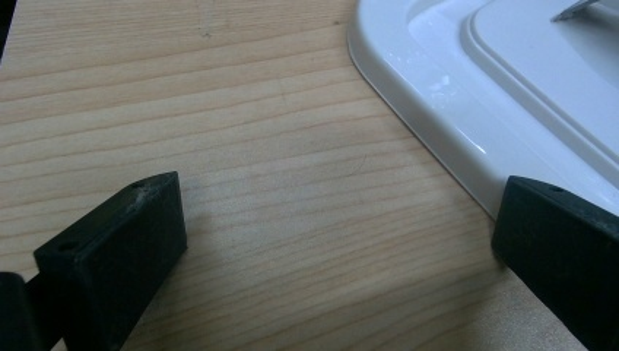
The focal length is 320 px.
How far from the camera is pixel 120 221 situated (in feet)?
0.206

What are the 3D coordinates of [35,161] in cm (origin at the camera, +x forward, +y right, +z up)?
(10.8, -9.5, 0.5)

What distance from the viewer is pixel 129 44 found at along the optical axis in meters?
0.131

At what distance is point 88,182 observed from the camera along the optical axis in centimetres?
10.5

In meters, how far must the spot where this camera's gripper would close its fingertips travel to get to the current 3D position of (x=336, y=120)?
0.028

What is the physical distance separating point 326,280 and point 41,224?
91mm

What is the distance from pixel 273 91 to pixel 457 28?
7.8 centimetres

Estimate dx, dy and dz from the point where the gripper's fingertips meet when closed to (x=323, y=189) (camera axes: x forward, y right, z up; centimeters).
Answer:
(-0.9, -0.5, 0.3)

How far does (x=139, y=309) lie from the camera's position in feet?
0.219

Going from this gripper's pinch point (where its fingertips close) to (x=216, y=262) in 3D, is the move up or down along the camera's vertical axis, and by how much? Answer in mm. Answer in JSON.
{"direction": "down", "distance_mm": 18}

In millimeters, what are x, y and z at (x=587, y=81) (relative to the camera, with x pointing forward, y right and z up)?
(111, 98, 33)

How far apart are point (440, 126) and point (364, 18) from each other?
5.1cm

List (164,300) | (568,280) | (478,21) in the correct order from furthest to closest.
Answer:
(478,21)
(164,300)
(568,280)

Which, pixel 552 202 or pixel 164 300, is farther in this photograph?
pixel 164 300

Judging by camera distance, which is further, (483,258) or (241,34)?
(241,34)

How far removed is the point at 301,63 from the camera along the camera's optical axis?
5.00 inches

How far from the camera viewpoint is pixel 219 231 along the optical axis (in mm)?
99

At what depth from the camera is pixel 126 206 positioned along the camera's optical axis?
0.067 metres

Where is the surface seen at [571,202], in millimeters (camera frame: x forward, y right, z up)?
(64, 53, -5)

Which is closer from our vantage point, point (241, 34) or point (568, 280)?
point (568, 280)

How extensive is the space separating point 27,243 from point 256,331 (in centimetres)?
7.6

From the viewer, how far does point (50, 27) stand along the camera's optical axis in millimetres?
135

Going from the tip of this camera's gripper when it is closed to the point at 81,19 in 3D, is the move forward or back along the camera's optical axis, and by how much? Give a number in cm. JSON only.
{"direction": "forward", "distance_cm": 2.4}

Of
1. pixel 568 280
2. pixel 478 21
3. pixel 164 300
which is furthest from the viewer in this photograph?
pixel 478 21

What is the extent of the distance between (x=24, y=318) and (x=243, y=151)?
0.072 metres

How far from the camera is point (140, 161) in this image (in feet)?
0.356

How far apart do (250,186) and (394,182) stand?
1.89 inches
